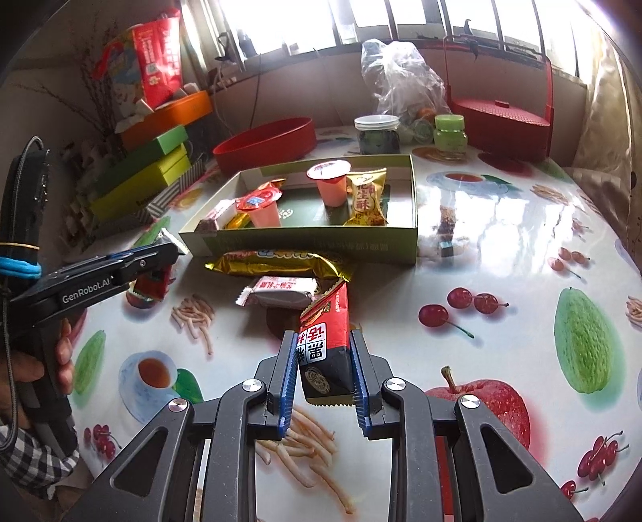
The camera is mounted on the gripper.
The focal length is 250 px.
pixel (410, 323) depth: 15.3 cm
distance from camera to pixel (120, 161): 36.9 cm
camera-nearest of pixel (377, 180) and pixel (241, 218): Pixel (377, 180)
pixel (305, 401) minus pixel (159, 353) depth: -4.6 cm
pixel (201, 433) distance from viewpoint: 6.0 cm
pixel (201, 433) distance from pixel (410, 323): 13.6 cm
